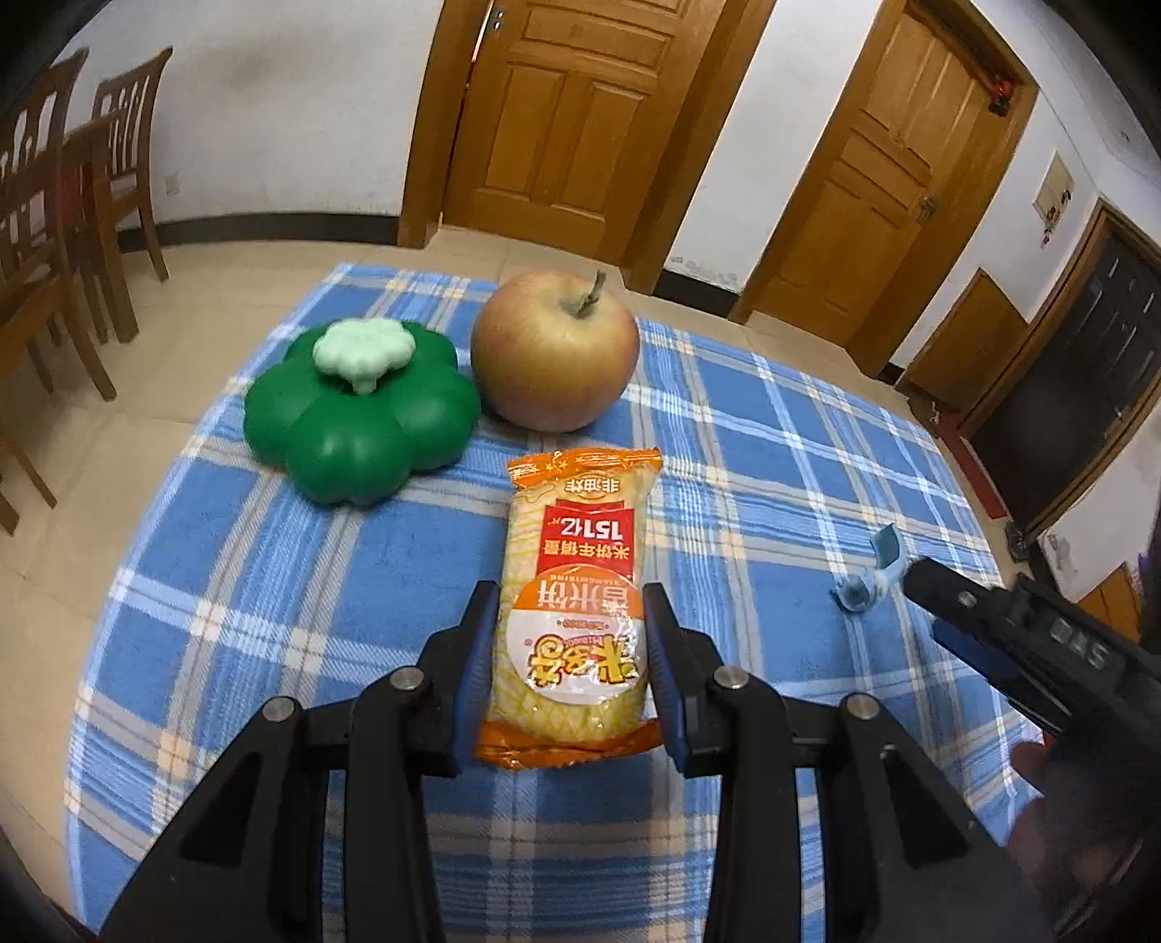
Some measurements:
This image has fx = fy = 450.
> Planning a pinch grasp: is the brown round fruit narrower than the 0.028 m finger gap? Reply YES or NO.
NO
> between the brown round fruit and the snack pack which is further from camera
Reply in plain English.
The brown round fruit.
